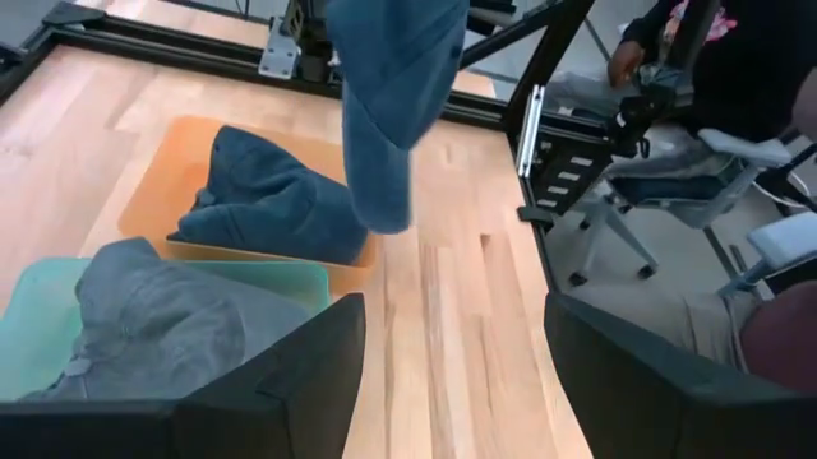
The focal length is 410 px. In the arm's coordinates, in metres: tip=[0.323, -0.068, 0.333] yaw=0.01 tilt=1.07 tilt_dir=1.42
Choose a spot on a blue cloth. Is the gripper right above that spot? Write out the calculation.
Blue cloth: pixel (271, 208)
Going straight down, the gripper lands: below the image
Gap right in the image ≈ -0.088 m
Gap up in the image ≈ 0.235 m
Image right, in the arm's axes = (cos(yaw), sin(yaw)) = (cos(0.01), sin(0.01)) = (1.000, 0.010)
Image up, in the arm's axes = (-sin(yaw), cos(yaw)) = (-0.010, 1.000)
Move = gap right × image right + gap up × image up = -0.088 × (1.000, 0.010) + 0.235 × (-0.010, 1.000) = (-0.090, 0.234) m
Goal = tip + move = (0.323, -0.068) + (-0.090, 0.234) = (0.233, 0.166) m
Length of the move = √((-0.090)² + 0.234²) = 0.251 m
Lined up (within 0.02 m)? 0.251 ≥ 0.02, so no
